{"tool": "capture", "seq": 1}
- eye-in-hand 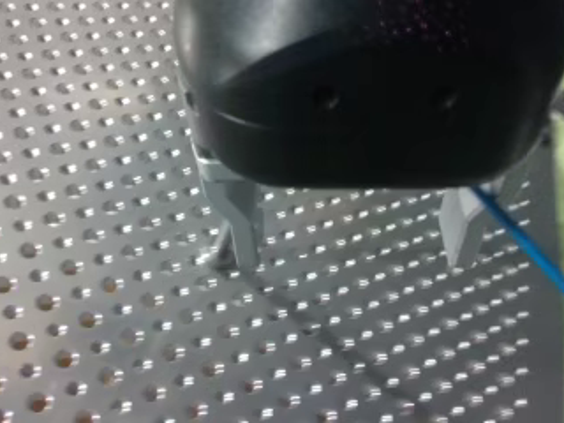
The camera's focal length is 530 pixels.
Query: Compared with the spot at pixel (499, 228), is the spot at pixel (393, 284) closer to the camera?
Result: Yep
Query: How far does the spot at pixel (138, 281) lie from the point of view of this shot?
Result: It's roughly 26.6cm from the lens.
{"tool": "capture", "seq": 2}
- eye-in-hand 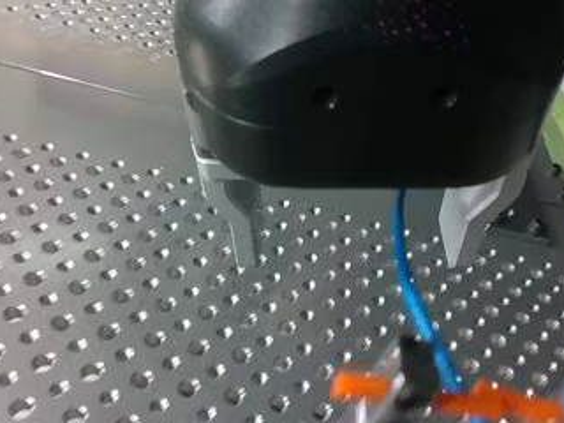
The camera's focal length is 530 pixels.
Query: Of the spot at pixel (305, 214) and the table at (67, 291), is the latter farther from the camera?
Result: Nope
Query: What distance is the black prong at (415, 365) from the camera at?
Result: It's 6.5cm away.
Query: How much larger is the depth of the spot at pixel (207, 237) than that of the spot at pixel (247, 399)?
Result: Around 6.3cm deeper.
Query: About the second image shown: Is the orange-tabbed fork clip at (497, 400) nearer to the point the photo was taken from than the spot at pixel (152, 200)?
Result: Yep
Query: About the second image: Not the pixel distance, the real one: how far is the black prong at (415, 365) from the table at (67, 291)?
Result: Close to 22.1cm.
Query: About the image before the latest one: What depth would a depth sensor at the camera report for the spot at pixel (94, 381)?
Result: Its depth is about 23.5cm.
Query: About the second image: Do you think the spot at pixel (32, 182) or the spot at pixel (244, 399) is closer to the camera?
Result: The spot at pixel (244, 399), by the look of it.
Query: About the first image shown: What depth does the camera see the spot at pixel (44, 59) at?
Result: Close to 32.7cm.
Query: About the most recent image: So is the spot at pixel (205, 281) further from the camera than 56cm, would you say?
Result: Nope
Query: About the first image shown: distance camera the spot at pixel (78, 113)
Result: It's 31.2cm away.
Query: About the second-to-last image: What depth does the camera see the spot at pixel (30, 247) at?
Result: It's about 26.2cm away.
